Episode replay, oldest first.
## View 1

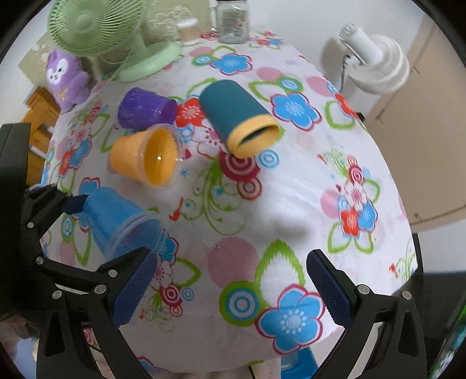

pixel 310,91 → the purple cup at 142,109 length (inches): 10.9
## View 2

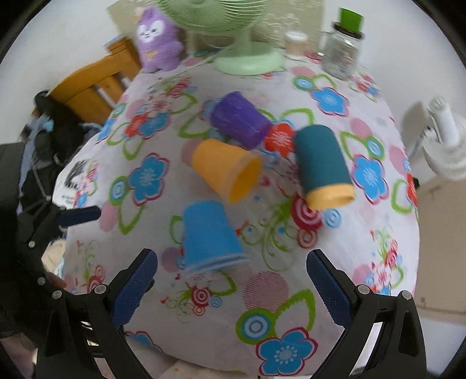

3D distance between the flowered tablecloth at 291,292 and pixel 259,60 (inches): 17.7
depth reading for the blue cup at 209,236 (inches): 6.8
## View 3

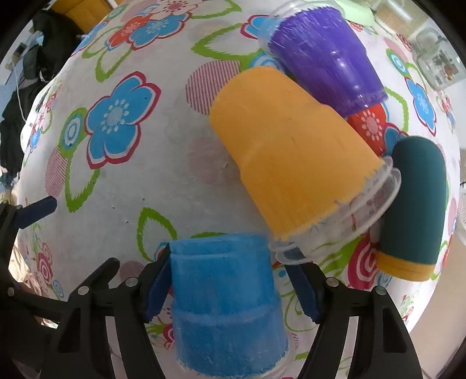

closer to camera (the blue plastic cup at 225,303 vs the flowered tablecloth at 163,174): blue plastic cup
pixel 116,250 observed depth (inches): 4.9
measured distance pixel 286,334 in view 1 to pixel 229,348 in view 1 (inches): 2.8
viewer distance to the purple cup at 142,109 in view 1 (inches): 7.9
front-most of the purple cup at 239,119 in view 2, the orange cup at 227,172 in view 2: orange cup
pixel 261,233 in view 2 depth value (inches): 9.0
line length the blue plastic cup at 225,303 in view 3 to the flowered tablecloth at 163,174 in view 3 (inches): 3.7
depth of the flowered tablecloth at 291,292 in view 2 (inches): 7.8
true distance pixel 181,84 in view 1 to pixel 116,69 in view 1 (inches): 11.9
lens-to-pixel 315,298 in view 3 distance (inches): 2.6
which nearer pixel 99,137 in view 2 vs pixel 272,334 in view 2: pixel 272,334 in view 2
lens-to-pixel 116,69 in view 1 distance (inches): 13.4
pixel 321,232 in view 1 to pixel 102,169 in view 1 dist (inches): 13.3
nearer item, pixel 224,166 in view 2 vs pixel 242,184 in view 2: pixel 224,166 in view 2
